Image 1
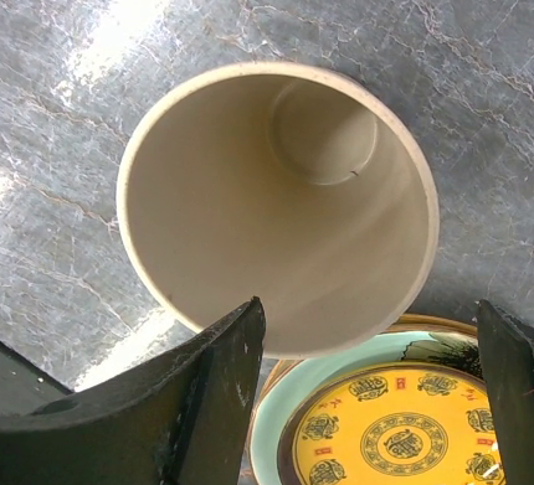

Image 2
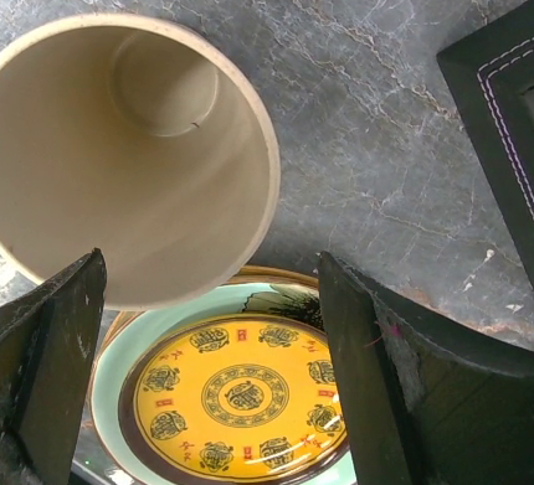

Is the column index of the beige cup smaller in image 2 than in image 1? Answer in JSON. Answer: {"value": "yes"}
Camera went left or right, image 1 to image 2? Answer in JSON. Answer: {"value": "right"}
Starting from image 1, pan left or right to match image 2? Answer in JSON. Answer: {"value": "right"}
